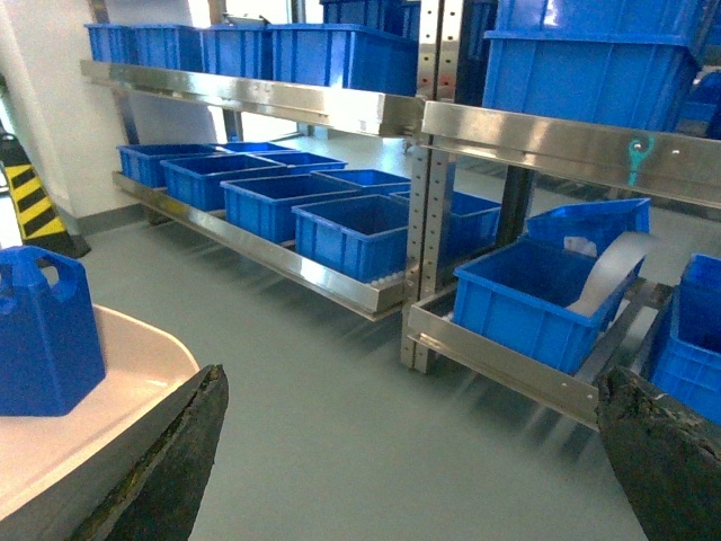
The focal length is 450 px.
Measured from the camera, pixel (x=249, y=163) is 228 centimeters away.
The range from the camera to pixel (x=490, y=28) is 109 centimeters.
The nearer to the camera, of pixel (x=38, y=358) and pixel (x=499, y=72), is pixel (x=38, y=358).
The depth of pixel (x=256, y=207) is 166 centimeters.
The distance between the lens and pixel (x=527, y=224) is 150 centimeters.
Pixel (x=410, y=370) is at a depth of 157 centimeters.
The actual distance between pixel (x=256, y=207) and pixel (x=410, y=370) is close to 81 centimeters.
